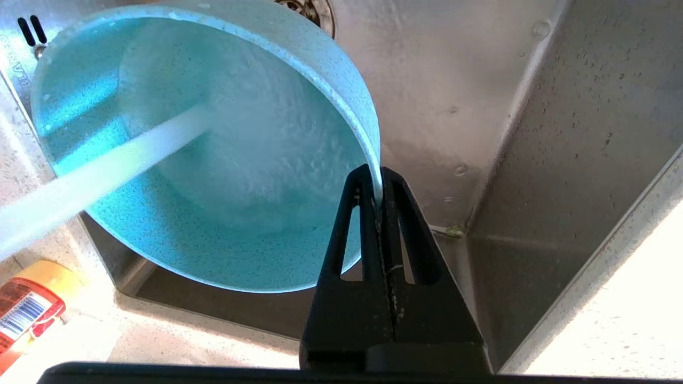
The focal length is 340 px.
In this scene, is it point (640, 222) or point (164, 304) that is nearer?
point (640, 222)

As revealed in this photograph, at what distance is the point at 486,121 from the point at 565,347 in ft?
0.77

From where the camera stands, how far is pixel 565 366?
0.878 feet

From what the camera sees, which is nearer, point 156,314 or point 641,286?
point 641,286

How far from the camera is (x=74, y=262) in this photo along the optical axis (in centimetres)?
31.8

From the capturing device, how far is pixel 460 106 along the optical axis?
386 millimetres

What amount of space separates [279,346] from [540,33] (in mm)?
401

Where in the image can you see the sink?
[534, 133]

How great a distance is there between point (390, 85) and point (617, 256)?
0.27 metres

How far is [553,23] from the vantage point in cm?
32.4

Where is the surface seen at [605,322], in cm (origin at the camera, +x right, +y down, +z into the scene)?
(17.9, 8.8, 23.3)

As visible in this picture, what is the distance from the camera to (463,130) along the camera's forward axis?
400 millimetres

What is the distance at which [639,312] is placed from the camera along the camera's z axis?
8.72 inches

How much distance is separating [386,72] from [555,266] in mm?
251

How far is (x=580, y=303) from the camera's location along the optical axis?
0.762 feet

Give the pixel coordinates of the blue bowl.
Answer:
[213, 159]

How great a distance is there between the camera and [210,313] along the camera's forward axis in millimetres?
366

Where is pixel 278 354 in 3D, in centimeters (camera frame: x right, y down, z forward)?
(-6.5, 16.3, 35.0)
